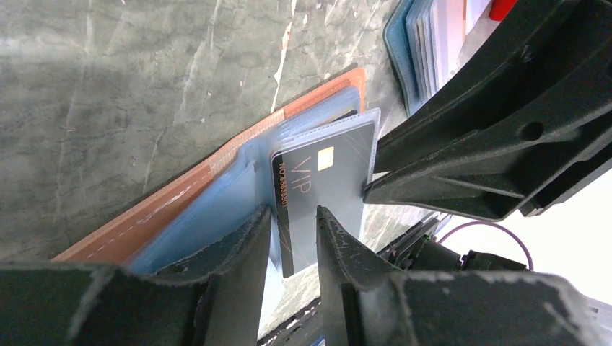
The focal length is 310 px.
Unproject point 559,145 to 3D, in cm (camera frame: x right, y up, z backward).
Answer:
(11.5, 1.3, -13.9)

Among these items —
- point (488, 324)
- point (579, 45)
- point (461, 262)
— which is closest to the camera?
point (488, 324)

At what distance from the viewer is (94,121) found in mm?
82

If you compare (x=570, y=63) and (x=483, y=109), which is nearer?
(x=570, y=63)

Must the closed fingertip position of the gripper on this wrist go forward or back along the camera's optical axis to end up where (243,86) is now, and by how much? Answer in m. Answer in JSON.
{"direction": "back", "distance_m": 0.034}

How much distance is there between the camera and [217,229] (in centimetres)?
12.4

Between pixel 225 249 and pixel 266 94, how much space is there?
0.065 meters

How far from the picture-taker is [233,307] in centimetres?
7.6

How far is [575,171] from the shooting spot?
15.0cm

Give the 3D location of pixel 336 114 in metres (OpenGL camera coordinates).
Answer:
(0.016, 0.030, -0.155)

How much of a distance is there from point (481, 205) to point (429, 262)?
30.1 centimetres

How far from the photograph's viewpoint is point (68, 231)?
87 millimetres

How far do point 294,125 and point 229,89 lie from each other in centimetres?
3.6

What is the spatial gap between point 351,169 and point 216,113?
79mm

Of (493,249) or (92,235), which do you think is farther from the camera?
(493,249)

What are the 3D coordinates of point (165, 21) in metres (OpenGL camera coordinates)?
(-0.039, 0.042, -0.085)

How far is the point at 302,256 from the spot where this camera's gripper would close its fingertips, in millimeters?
38

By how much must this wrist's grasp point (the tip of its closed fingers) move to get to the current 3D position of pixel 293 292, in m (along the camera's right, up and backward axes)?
(-0.002, -0.066, -0.071)

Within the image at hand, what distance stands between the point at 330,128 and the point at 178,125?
0.217 ft

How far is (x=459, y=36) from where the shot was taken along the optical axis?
0.772ft

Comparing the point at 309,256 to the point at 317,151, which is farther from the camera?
the point at 309,256

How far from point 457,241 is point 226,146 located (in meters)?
0.730

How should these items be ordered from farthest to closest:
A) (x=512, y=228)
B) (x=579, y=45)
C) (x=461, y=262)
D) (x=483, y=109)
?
1. (x=512, y=228)
2. (x=461, y=262)
3. (x=483, y=109)
4. (x=579, y=45)

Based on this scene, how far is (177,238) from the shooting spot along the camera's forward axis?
0.361 feet

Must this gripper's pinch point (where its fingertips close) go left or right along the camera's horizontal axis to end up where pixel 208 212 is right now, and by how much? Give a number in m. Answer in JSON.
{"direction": "left", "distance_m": 0.030}

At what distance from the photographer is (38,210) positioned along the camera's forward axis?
3.15 inches

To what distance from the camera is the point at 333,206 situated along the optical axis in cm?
17.1
